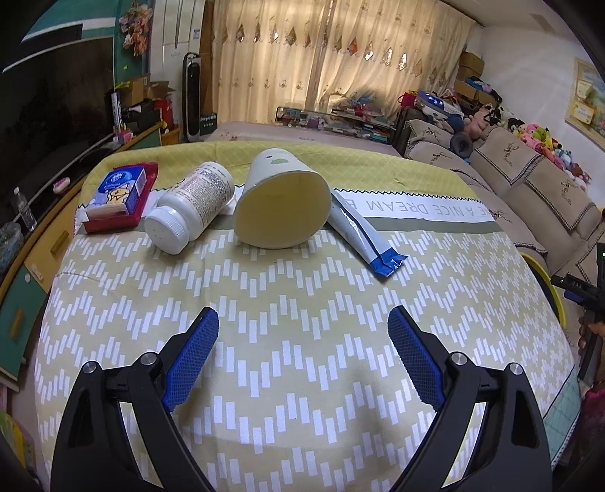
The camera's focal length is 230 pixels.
Input: which one is more distant point 162,164 or point 487,195
1: point 162,164
2: point 487,195
Output: 2
Input: Need the closer of point 247,377 and point 285,186 to the camera.
1: point 247,377
2: point 285,186
Output: 1
Input: Point 421,270 or point 240,354, which one's closer?
1: point 240,354
2: point 421,270
Output: 1
